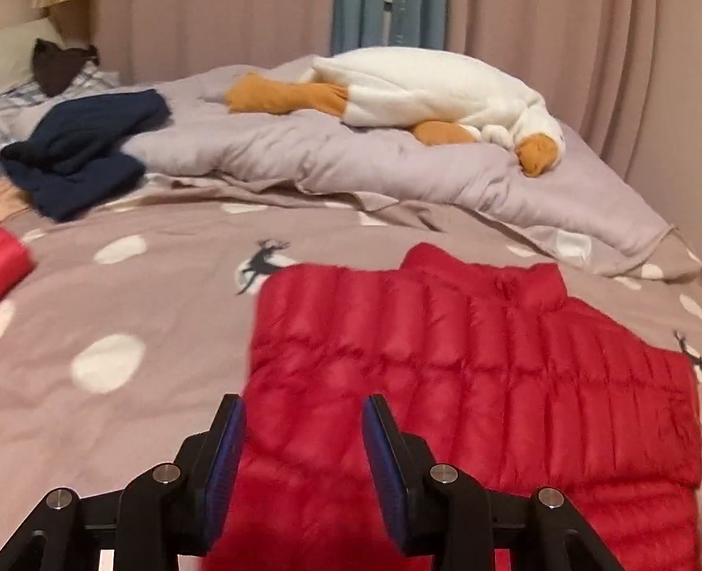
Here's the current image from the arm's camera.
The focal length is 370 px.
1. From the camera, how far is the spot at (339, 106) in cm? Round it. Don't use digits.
Sixty-five centimetres.
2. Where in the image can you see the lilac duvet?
(306, 155)
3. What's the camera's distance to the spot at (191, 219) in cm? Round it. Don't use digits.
Forty-six centimetres.
